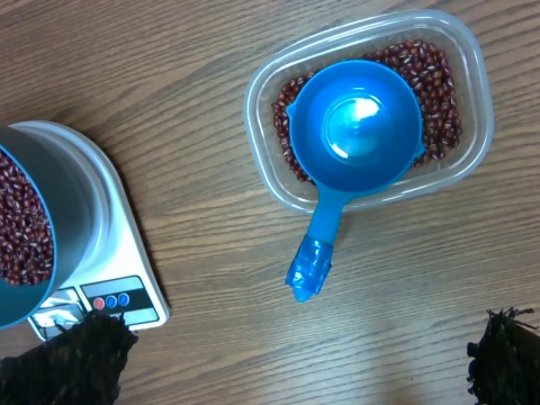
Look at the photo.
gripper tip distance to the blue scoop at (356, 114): 20 cm
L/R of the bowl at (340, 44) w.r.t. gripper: right
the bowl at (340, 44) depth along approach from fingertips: 19 cm
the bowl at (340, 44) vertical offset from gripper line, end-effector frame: 7 cm up
